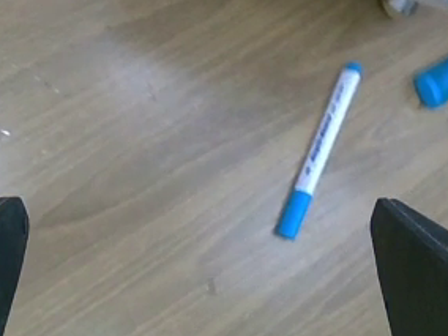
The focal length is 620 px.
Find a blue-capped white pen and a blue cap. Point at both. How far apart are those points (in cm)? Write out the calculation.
Blue-capped white pen: pixel (294, 212), depth ≈ 38.4 cm
Blue cap: pixel (442, 82), depth ≈ 41.9 cm
Gap across the image ≈ 13.4 cm
Depth gap = 41.9 - 38.4 = 3.5 cm
Distance = sqrt(gap across the image^2 + depth gap^2) = sqrt(13.4^2 + 3.5^2) = 13.8 cm
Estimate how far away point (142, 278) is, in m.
0.358
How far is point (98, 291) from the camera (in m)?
0.349
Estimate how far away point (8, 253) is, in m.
0.137
